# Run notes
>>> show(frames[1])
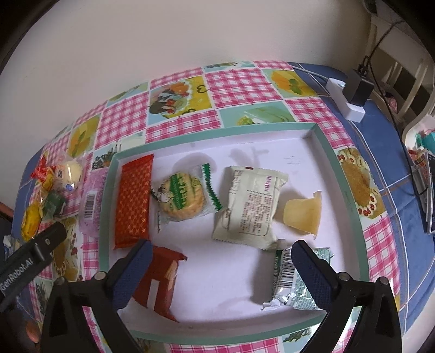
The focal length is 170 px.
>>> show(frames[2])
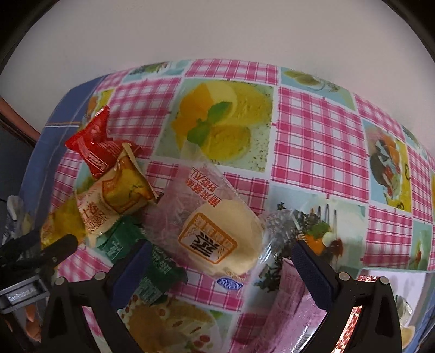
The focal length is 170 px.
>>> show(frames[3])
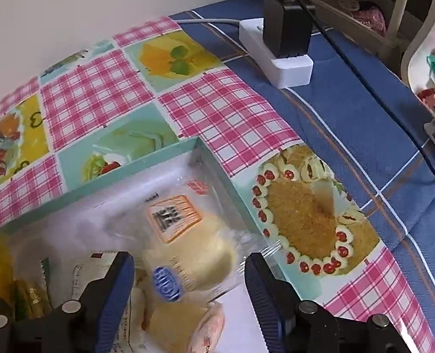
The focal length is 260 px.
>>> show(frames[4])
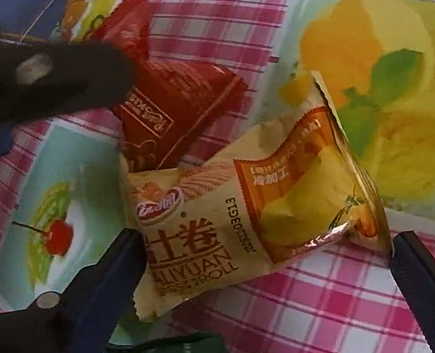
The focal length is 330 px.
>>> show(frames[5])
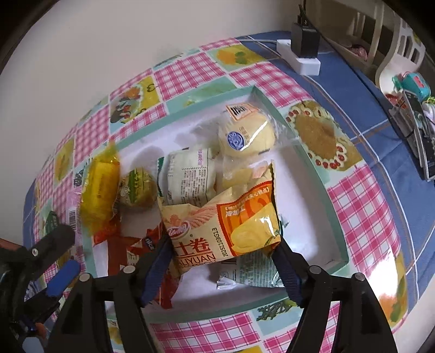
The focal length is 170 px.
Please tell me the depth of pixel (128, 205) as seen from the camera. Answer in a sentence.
Pixel (128, 205) sits 0.172 metres from the camera.
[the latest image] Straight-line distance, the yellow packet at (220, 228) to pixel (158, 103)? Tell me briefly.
Straight-line distance, the yellow packet at (220, 228) to pixel (158, 103): 0.261 metres.
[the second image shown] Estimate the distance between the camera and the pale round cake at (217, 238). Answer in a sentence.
The range from the camera to the pale round cake at (217, 238) is 0.091 metres.
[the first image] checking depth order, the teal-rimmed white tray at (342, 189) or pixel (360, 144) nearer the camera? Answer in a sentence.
The teal-rimmed white tray at (342, 189) and pixel (360, 144) differ in depth, and the closer of them is the teal-rimmed white tray at (342, 189).
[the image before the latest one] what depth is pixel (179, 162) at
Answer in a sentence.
The picture puts pixel (179, 162) at a depth of 0.149 metres.
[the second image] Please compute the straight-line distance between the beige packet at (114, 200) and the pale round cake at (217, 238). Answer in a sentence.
From the beige packet at (114, 200) to the pale round cake at (217, 238) it is 0.095 metres.
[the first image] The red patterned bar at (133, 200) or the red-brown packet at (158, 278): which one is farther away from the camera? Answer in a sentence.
As for the red patterned bar at (133, 200) and the red-brown packet at (158, 278), the farther away is the red patterned bar.
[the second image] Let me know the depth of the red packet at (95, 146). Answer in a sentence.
The camera's distance to the red packet at (95, 146) comes out to 0.124 metres.
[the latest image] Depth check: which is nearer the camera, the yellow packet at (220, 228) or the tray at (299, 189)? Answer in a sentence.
Comparing the yellow packet at (220, 228) and the tray at (299, 189), the smaller distance from the camera belongs to the yellow packet.
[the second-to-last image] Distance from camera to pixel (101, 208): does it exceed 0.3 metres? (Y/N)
N.
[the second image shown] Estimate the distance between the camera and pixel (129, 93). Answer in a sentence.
The depth at pixel (129, 93) is 0.191 metres.
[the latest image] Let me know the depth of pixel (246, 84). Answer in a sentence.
The camera sees pixel (246, 84) at a depth of 0.227 metres.
